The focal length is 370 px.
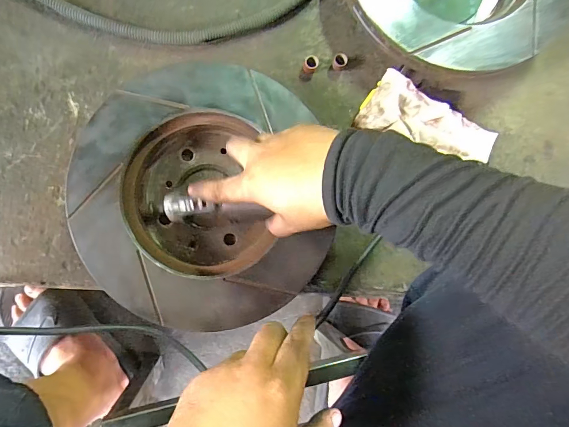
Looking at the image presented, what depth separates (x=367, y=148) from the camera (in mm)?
240

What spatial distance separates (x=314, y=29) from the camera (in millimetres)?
420

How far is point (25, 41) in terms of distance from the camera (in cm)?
37.4

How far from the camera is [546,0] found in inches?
16.32

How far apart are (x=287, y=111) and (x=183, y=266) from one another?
182mm

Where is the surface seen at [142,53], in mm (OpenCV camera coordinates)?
(-154, -174, 393)

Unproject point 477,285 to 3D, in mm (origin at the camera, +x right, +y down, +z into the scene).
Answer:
(108, 41, 221)

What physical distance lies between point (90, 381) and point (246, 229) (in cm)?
29.6

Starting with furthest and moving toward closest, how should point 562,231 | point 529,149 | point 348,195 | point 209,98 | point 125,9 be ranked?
point 529,149
point 125,9
point 209,98
point 348,195
point 562,231

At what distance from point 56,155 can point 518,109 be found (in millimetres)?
512

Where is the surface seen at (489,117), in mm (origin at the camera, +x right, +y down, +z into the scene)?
(233, -110, 448)

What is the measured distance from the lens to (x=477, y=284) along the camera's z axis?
0.22 m

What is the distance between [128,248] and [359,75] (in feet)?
1.01

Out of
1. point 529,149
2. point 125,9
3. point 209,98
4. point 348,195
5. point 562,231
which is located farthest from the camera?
point 529,149

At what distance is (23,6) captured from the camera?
374 mm

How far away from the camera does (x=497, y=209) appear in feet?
0.69

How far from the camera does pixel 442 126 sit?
0.43 meters

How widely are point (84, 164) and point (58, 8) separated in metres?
0.19

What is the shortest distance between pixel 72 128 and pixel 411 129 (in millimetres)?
363

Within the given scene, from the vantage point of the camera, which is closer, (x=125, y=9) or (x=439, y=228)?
(x=439, y=228)

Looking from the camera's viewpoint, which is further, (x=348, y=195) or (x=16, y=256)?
(x=16, y=256)

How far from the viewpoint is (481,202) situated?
0.21 metres

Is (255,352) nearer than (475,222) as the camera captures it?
No
